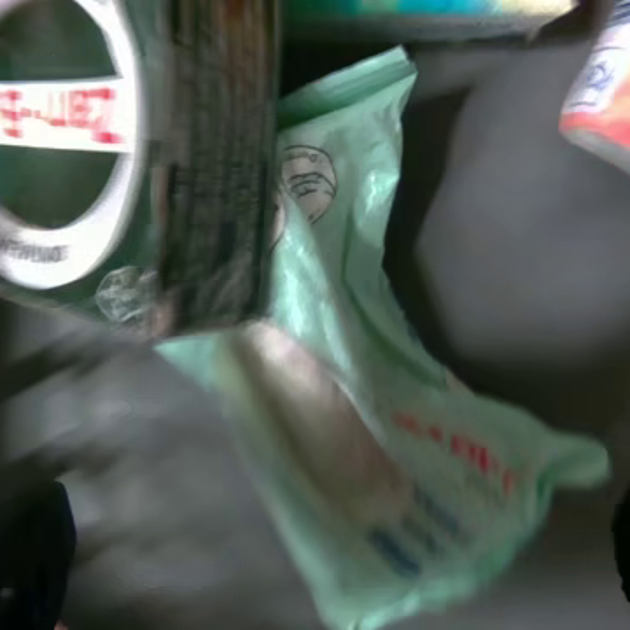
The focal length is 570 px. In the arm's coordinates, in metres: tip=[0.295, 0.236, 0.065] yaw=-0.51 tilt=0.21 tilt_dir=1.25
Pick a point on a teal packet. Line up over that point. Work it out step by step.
Teal packet: pixel (410, 471)
Going straight down, the gripper lands at: (336, 480)
Offset right in the picture ≈ 0.014 m
Offset up in the picture ≈ 0.002 m
Picture right, in the arm's axes = (cos(yaw), sin(yaw)) = (cos(-0.51), sin(-0.51)) = (0.873, -0.488)
Picture up, in the arm's axes = (-sin(yaw), cos(yaw)) = (0.488, 0.873)
Move = offset right × picture right + offset up × picture up = 0.014 × (0.873, -0.488) + 0.002 × (0.488, 0.873) = (0.013, -0.005) m
Target = tip + move = (0.295, 0.236) + (0.013, -0.005) = (0.308, 0.231) m
Distance to move = √(0.013² + (-0.005)²) = 0.014 m
Already lined up (within 0.02 m)? 0.014 < 0.02, so yes
